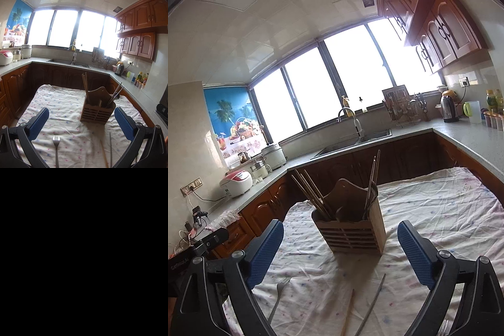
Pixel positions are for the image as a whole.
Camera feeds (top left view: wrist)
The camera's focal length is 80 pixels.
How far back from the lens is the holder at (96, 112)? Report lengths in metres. 0.358 m from the camera.
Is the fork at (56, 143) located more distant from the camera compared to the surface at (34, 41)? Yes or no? No.
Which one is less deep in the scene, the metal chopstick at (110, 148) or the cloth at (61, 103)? The metal chopstick is closer.
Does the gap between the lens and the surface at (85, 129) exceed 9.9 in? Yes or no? Yes.
